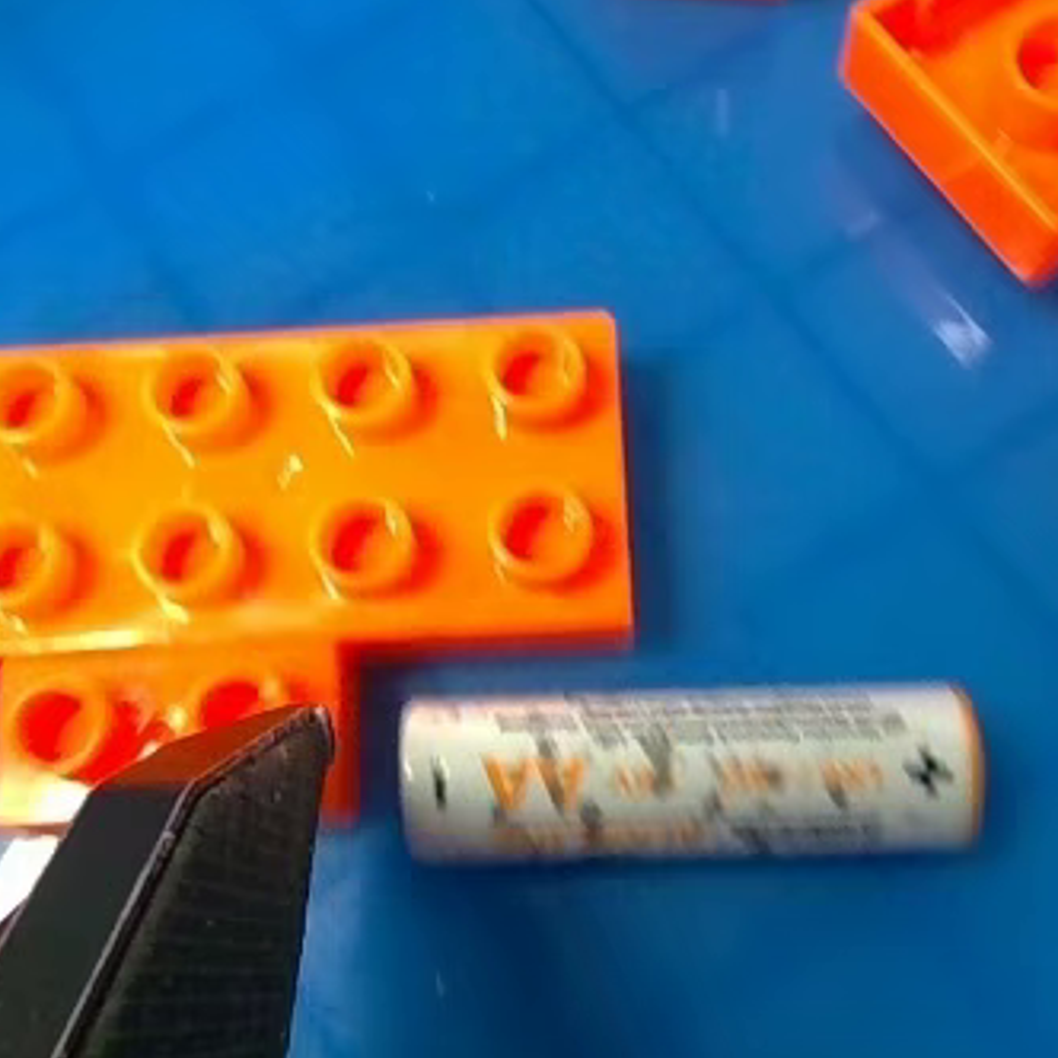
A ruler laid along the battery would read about 50 millimeters.
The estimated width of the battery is 15 millimeters.
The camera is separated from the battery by 107 millimeters.
